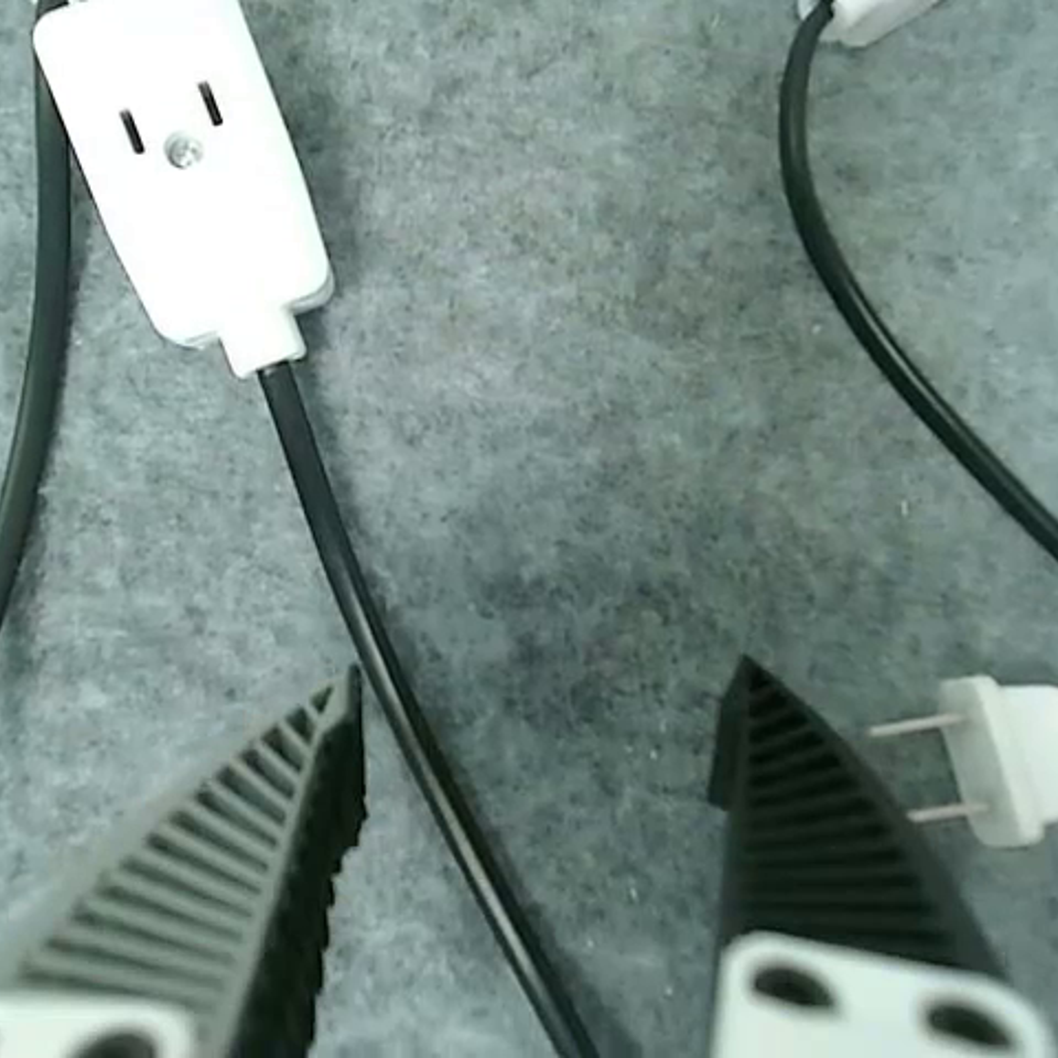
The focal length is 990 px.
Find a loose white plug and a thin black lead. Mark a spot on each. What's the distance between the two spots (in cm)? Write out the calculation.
Loose white plug: at (1028, 761), depth ~ 14.2 cm
Thin black lead: at (347, 598), depth ~ 15.3 cm
Difference in the image plane ~ 10.1 cm
Depth difference = 15.3 - 14.2 = 1.1 cm
Total distance = sqrt(difference in the image plane**2 + depth difference**2) = sqrt(10.1**2 + 1.1**2) = 10.2 cm
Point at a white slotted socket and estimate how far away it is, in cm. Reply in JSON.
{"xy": [192, 179], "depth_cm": 14.5}
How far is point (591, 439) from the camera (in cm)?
16.1
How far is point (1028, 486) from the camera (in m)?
0.16
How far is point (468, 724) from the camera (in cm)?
15.5
